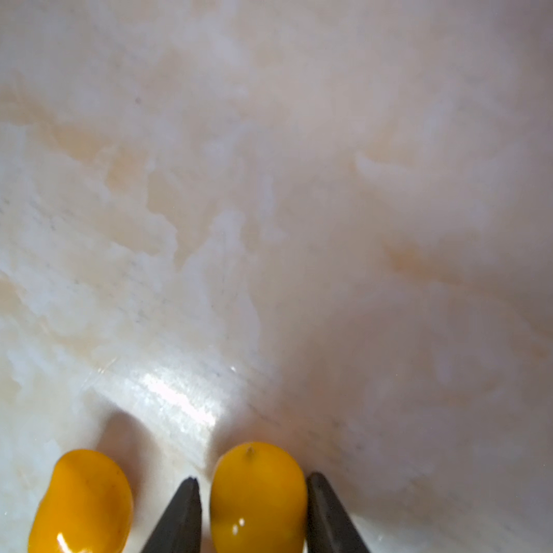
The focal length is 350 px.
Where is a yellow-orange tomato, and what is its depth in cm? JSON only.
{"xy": [80, 529], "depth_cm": 9.3}
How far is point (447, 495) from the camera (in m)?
0.091
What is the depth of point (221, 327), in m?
0.097
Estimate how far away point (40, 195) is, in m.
0.103
